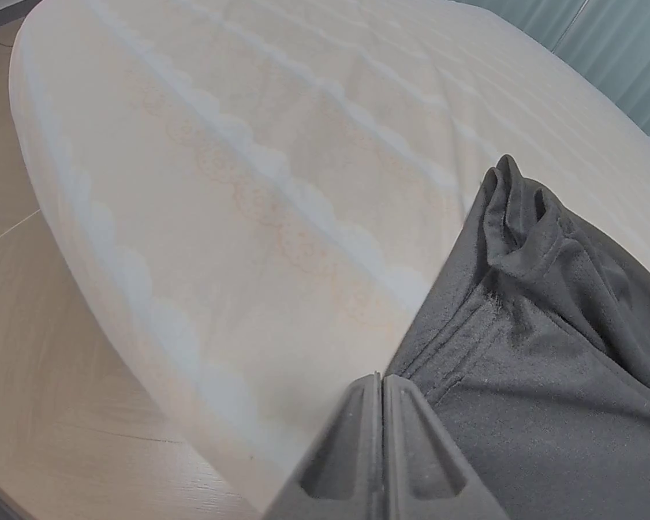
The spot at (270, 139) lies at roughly 15 centimetres from the camera.
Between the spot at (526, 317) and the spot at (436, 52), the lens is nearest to the spot at (526, 317).
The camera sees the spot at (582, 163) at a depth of 25 centimetres.
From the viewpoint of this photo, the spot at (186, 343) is 10 centimetres away.
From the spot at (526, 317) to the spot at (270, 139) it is 15 centimetres.
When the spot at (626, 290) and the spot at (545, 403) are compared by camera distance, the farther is the spot at (626, 290).
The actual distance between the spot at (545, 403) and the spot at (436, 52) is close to 36 centimetres.
